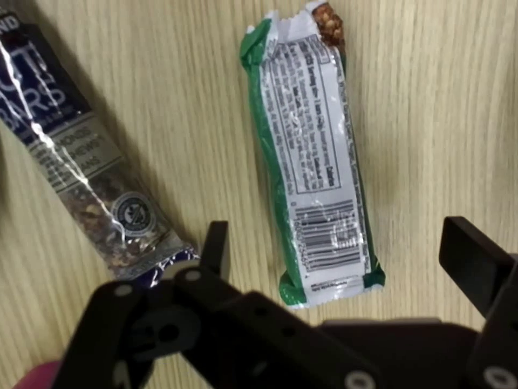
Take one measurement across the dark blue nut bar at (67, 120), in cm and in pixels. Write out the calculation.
True size: about 3.2 cm
Endpoints: (28, 151), (89, 104)
Apparent size = sqrt((89 - 28)^2 + (151 - 104)^2) = 77 px
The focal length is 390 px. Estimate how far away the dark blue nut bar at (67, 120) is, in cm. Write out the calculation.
Distance from the camera = focal length * true size / apparent size = 390 * 3.2 / 77 = 16.2 cm
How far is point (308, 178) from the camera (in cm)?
16.5
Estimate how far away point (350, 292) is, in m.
0.189
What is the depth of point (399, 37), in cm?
17.0
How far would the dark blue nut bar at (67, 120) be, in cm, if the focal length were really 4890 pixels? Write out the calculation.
Distance from the camera = focal length * true size / apparent size = 4890 * 3.2 / 77 = 203.2 cm
